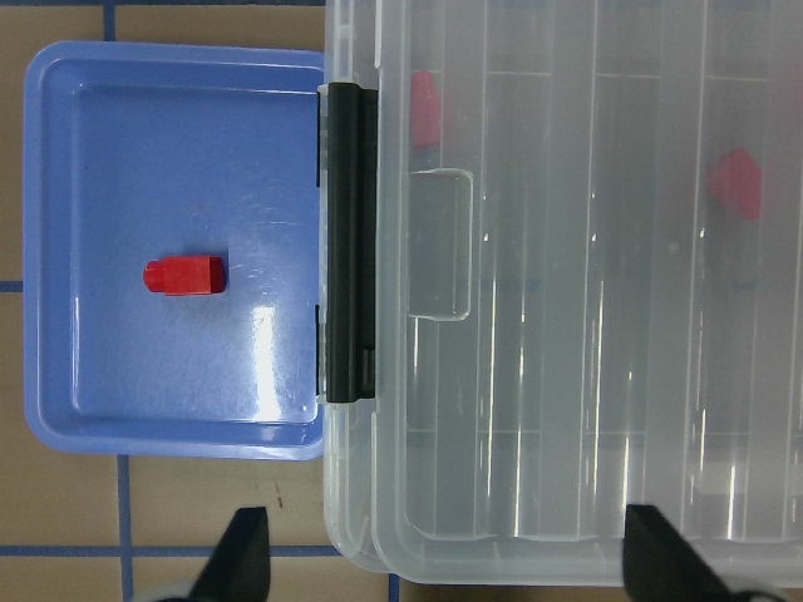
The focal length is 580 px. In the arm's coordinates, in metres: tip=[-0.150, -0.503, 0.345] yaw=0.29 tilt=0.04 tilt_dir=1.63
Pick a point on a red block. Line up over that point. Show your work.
Red block: pixel (173, 276)
Going straight down, the gripper lands at: (416, 342)
Error right in the picture ≈ -0.194 m
Error up in the picture ≈ 0.060 m
Picture right, in the arm's axes = (cos(yaw), sin(yaw)) = (cos(0.29), sin(0.29)) = (0.958, 0.286)
Picture up, in the arm's axes = (-sin(yaw), cos(yaw)) = (-0.286, 0.958)
Move = error right · picture right + error up · picture up = -0.194 · (0.958, 0.286) + 0.060 · (-0.286, 0.958) = (-0.203, 0.002) m
Target = tip + move = (-0.150, -0.503) + (-0.203, 0.002) = (-0.353, -0.501) m
Length of the move = √((-0.203)² + 0.002²) = 0.203 m
Lined up to begin with (within 0.02 m)? 0.203 ≥ 0.02, so no
